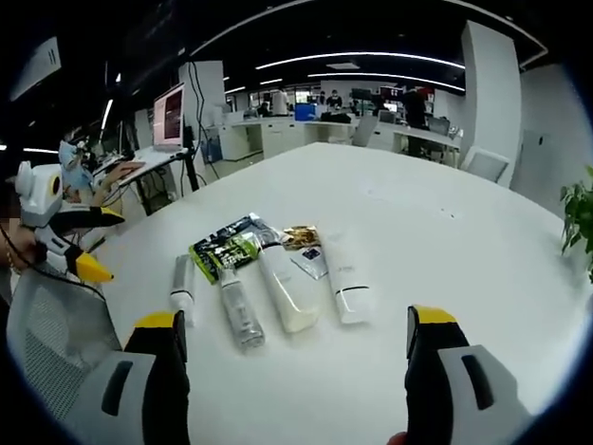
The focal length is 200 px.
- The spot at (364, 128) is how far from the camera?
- The spot at (364, 128) has a depth from the camera of 188.0 cm.
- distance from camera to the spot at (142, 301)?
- The z-distance from the camera to the spot at (142, 301) is 23.4 cm.
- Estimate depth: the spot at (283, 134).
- The scene depth at the spot at (283, 134) is 270.3 cm.
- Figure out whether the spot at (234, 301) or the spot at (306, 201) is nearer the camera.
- Looking at the spot at (306, 201) and the spot at (234, 301), what sits nearer the lens is the spot at (234, 301).
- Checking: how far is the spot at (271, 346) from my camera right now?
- The camera sees the spot at (271, 346) at a depth of 19.3 cm.
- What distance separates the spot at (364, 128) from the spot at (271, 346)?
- A straight line from the spot at (364, 128) to the spot at (271, 346) would be 216.9 cm long.
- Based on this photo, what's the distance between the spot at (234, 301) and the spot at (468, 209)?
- The spot at (234, 301) and the spot at (468, 209) are 60.8 cm apart.
